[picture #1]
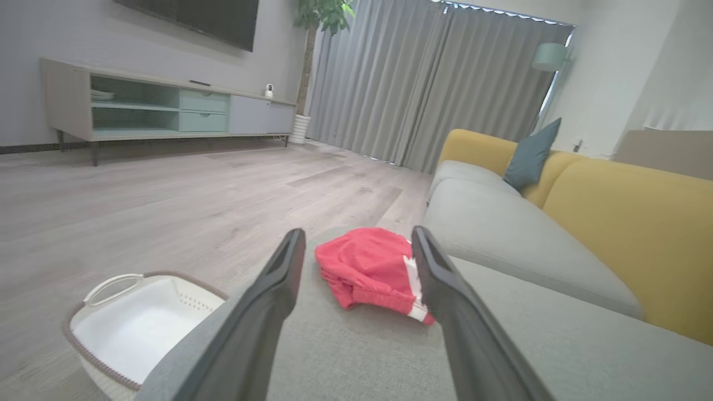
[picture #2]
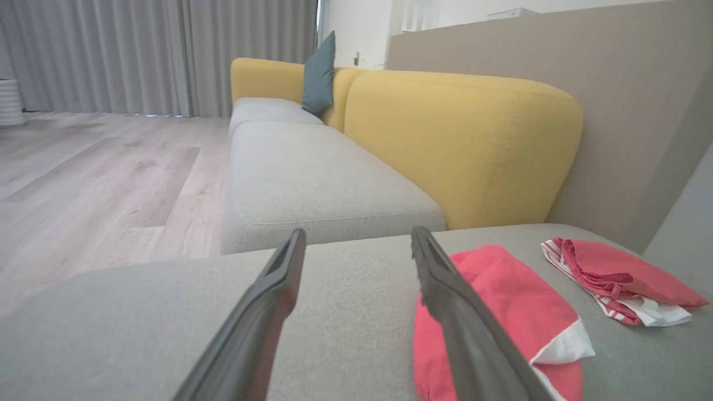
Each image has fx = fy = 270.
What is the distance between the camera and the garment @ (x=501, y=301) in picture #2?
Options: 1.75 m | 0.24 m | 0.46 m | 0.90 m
0.24 m

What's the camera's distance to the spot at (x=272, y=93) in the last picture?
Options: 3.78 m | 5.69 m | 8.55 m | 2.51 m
2.51 m

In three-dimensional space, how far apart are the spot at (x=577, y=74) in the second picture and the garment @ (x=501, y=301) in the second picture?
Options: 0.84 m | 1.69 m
0.84 m

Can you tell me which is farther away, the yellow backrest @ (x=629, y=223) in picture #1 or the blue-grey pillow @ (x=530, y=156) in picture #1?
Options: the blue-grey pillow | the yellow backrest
the blue-grey pillow

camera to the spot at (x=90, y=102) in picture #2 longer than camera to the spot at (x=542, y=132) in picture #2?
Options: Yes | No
Yes

